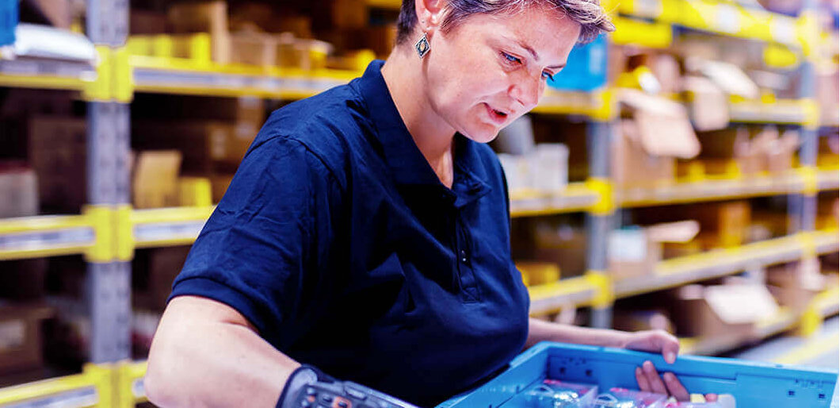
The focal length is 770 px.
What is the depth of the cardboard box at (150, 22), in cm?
254.7
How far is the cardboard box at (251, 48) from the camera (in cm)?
242.4
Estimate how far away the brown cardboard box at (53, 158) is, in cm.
231.4
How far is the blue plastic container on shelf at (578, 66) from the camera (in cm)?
338.7
